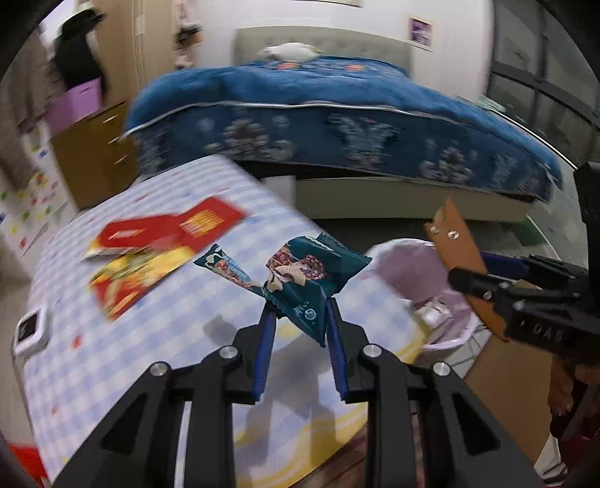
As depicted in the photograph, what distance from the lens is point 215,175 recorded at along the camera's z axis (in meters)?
0.362

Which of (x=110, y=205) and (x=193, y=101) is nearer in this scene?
(x=110, y=205)

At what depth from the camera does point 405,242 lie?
1.558 feet

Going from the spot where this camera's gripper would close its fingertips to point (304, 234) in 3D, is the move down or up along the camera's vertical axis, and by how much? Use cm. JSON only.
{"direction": "up", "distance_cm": 5.6}

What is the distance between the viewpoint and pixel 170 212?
0.287 meters

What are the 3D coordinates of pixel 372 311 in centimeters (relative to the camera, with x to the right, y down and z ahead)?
(6.5, 5.1, 19.2)

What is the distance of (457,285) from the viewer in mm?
138

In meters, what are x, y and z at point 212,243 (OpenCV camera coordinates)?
(-0.096, -0.011, 0.245)

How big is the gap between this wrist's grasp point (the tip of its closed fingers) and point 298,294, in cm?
2.2

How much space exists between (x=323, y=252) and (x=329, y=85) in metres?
0.504

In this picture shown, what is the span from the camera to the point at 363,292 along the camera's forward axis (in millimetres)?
207

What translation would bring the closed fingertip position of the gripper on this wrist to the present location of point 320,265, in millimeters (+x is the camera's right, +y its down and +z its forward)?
(12, -28, -5)

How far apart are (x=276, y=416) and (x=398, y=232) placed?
0.918 metres

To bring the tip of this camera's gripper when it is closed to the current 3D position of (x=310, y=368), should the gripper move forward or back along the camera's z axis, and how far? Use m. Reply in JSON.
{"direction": "forward", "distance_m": 0.026}

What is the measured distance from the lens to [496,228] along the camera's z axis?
0.983m

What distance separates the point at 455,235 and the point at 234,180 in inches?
12.53

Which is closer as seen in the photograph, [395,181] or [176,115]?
[176,115]

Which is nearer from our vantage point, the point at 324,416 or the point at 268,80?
the point at 324,416

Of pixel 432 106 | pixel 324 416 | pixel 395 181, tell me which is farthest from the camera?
pixel 395 181

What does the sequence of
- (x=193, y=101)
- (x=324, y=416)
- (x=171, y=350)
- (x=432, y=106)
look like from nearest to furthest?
1. (x=324, y=416)
2. (x=171, y=350)
3. (x=193, y=101)
4. (x=432, y=106)

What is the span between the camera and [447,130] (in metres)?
0.483

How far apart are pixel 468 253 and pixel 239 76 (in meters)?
0.542

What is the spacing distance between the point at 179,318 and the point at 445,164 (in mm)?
751

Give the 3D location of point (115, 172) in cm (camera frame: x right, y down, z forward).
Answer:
(-112.9, -50.1, 102.1)

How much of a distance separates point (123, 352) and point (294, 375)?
15.3 cm

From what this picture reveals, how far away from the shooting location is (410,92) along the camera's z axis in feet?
1.443

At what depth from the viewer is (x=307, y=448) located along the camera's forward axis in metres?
0.113
